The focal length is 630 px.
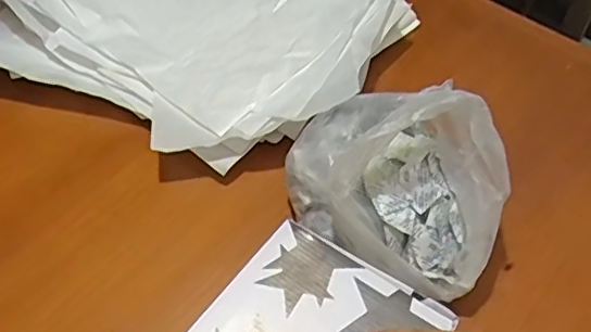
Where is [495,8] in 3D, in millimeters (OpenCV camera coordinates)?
(241, -190, 759)

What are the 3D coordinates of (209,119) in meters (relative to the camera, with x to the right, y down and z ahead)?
(-0.086, -0.046, 0.630)

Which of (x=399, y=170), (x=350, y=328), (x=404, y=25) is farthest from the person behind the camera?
(x=404, y=25)

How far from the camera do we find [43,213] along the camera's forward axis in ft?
1.996

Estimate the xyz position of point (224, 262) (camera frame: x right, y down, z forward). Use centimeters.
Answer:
(-6.4, 8.6, 56.7)

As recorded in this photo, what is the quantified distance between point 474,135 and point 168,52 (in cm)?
35.4

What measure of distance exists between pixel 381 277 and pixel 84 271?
275mm

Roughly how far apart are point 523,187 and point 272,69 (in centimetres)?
27.7

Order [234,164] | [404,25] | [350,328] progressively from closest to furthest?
1. [350,328]
2. [234,164]
3. [404,25]

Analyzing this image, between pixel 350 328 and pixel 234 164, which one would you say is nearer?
pixel 350 328

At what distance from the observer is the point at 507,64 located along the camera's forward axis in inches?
27.69

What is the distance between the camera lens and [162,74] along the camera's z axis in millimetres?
669

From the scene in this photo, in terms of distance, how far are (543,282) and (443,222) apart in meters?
0.118

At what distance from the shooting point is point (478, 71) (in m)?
0.686

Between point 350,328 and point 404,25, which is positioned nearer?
point 350,328

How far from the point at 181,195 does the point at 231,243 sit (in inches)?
3.01

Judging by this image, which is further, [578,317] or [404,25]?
[404,25]

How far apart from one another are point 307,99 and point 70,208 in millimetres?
255

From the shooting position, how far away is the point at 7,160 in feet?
2.115

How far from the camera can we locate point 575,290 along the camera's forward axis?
57.1 centimetres

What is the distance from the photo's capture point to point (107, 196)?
61.9 cm

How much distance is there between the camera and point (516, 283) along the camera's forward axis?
0.565m

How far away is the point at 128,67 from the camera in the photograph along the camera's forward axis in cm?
67.7
